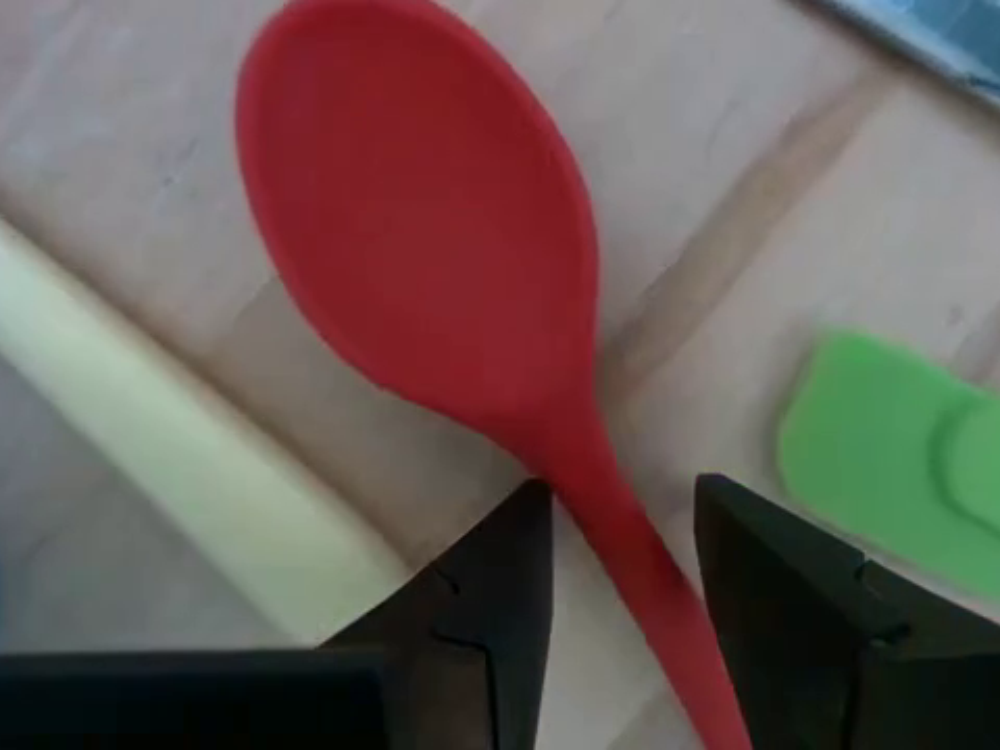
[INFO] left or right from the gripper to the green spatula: Right.
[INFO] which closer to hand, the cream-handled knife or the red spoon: The red spoon.
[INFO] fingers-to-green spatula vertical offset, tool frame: 0.004 metres up.
